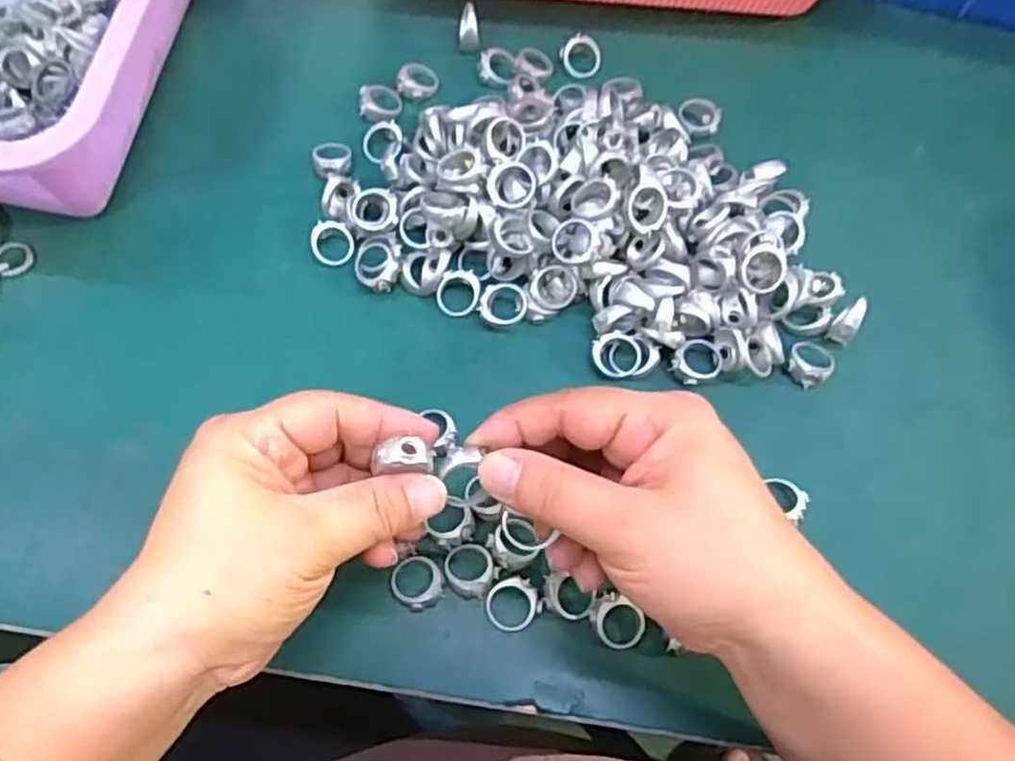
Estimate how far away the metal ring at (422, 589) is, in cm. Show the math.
Edge pixels: (416, 553), (416, 611)
Actual size ≈ 2.4 cm
Apparent size = 611 - 553 = 58 px
Focal length ≈ 730 px
Distance from the camera = focal length · actual size / apparent size = 730 · 2.4 / 58 = 30.2 cm
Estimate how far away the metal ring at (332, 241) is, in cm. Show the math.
Edge pixels: (332, 220), (332, 267)
Actual size ≈ 2.4 cm
Apparent size = 267 - 220 = 47 px
Distance from the camera = focal length · actual size / apparent size = 730 · 2.4 / 47 = 37.3 cm
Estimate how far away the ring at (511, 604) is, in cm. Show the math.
Edge pixels: (512, 576), (512, 633)
Actual size ≈ 2.5 cm
Apparent size = 633 - 576 = 57 px
Distance from the camera = focal length · actual size / apparent size = 730 · 2.5 / 57 = 32.0 cm
